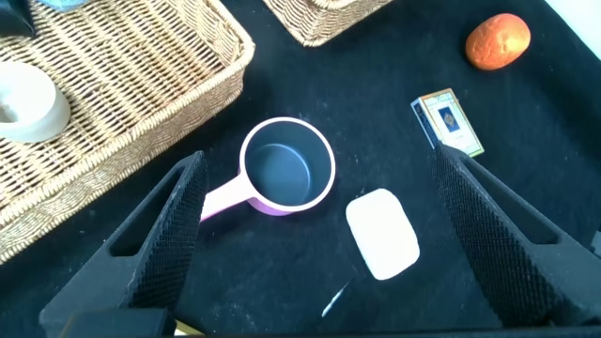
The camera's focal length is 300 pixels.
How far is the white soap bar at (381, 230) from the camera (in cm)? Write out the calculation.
True size ≈ 8.4 cm
Edges: (364, 195), (402, 271)
Size in the image = √((402 - 364)² + (271 - 195)²) = 85 px
Distance = focal length · true size / size in the image = 300 · 8.4 / 85 = 29.6 cm
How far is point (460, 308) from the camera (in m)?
0.33
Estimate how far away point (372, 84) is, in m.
0.39
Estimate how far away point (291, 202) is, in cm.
31.1
